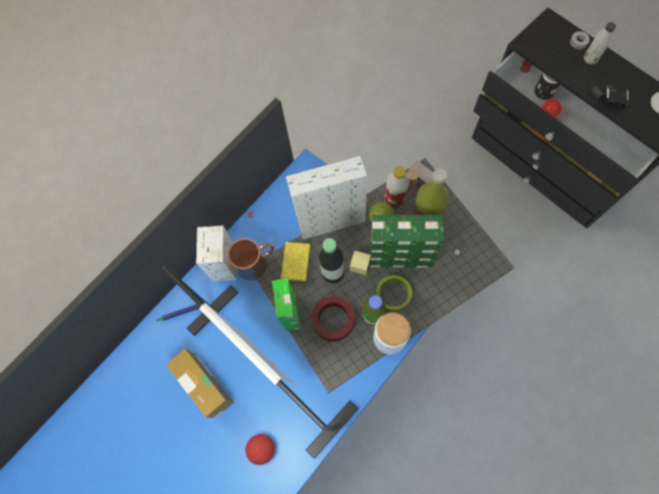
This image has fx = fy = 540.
Question: What's the distance to the sponge seen at <296, 262> from the camera position? Spell it out.
Answer: one hundred forty-four centimetres

Question: Please tell me the depth of the box seen at <215, 253> as seen from the camera. Spell it out.
Answer: one hundred thirty-two centimetres

Question: Given pixel <32, 276> and the bottle seen at <331, 262>, return the one farther from the camera.
Answer: pixel <32, 276>

